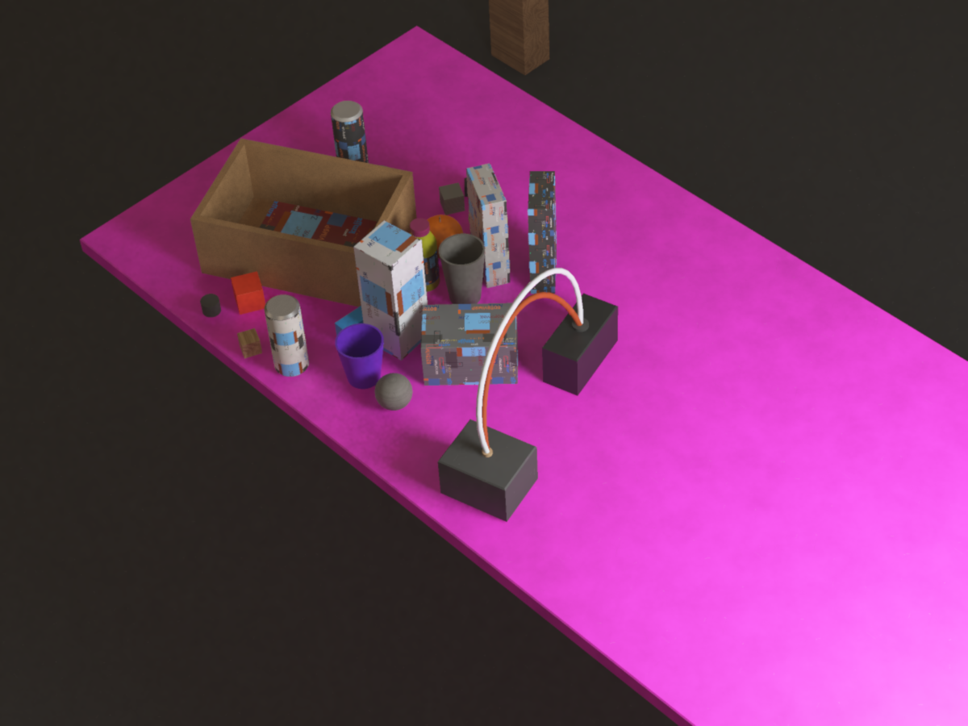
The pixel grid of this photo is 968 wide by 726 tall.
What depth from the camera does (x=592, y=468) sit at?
9.232 feet

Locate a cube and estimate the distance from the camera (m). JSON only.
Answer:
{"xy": [452, 198], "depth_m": 3.168}

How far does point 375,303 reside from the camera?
114.83 inches

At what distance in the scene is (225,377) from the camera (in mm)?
4073

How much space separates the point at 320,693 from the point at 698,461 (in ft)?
3.46

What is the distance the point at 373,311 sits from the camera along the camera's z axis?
2.94 meters

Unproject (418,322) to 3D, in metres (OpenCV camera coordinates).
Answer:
(-0.101, -0.063, 2.962)

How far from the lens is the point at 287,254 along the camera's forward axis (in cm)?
302.0

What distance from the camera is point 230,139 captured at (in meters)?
4.59

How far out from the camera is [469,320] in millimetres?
2908

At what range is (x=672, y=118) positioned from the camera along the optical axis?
457.5cm

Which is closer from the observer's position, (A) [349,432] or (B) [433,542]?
(A) [349,432]

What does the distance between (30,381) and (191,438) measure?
1.315 feet

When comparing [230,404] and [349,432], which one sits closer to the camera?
[349,432]

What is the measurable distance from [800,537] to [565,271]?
51.0 centimetres

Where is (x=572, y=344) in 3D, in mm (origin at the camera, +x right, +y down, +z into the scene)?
(132, -27, 2871)

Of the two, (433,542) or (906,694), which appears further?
(433,542)

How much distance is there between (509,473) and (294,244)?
0.55 metres

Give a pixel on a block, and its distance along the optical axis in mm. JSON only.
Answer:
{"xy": [249, 343], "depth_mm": 2973}
